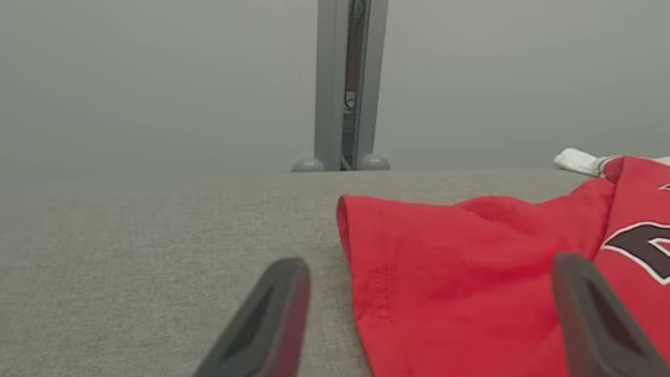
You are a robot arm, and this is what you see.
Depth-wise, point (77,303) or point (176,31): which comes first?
It looks like point (77,303) is nearer.
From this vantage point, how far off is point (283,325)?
Maybe 3.5 inches.
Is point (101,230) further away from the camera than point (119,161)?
No.
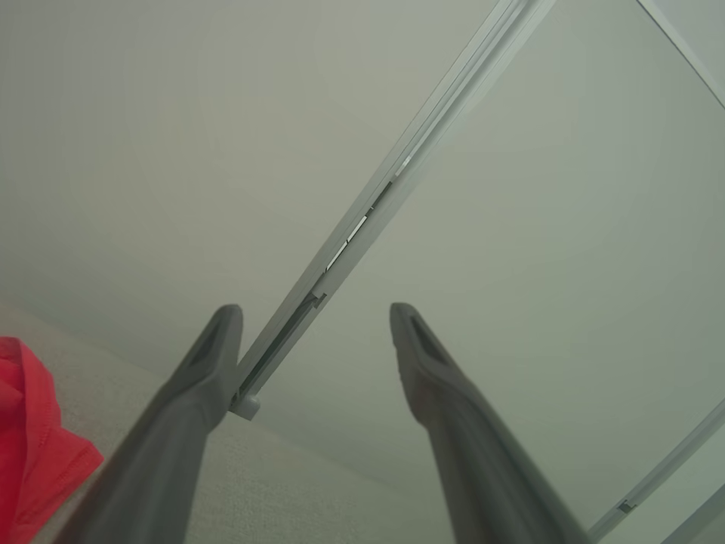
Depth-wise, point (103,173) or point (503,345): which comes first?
It looks like point (103,173) is nearer.
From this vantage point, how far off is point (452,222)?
Maybe 28.4 inches.
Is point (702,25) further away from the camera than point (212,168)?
Yes.
